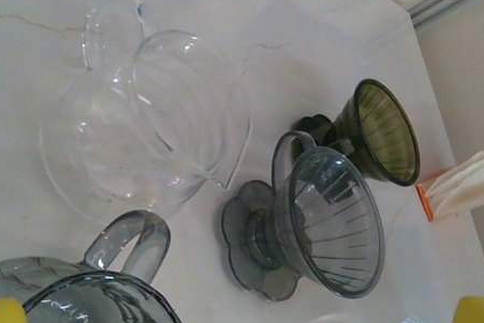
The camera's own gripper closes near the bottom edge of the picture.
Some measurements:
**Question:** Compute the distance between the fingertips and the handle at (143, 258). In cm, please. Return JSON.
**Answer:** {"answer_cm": 9.9}

